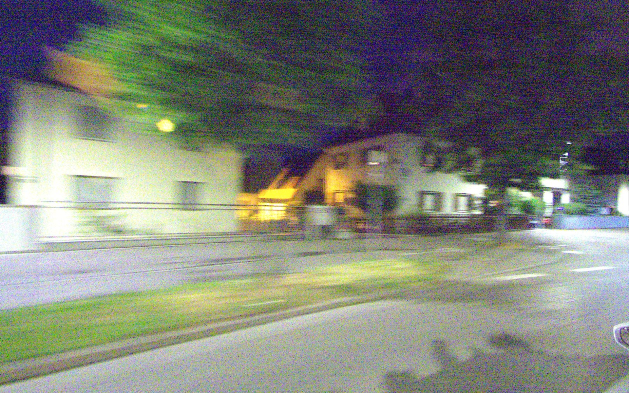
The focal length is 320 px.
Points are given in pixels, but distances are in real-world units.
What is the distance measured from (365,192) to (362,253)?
10.6 metres

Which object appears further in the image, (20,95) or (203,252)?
(20,95)

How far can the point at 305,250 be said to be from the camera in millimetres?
8979

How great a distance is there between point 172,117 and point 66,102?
11.3m

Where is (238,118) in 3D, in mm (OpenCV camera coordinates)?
(-1377, -1343, 5621)

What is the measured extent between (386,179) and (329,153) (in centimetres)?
735

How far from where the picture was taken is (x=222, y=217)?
55.8ft

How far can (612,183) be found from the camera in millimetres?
43364

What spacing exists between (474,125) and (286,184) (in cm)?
2634

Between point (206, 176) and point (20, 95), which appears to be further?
point (206, 176)

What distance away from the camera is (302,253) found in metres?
8.63

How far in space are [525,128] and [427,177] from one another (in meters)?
10.9

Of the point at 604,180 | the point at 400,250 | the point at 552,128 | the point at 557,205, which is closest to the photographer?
the point at 400,250

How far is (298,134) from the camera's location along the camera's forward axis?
4836 millimetres

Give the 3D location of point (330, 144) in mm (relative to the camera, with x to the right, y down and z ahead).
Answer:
(1089, -4340, 26923)

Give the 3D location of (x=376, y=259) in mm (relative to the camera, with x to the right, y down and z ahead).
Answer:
(1417, 1391, 7642)

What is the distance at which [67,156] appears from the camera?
13.2m

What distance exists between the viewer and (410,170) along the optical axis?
21457mm

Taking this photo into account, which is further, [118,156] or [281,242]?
[118,156]

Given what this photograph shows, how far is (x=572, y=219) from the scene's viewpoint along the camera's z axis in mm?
25657

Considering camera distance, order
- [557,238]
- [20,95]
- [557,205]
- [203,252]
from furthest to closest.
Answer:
[557,205] > [557,238] > [20,95] > [203,252]

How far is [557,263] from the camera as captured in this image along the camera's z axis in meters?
8.83

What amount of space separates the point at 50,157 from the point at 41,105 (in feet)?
6.29
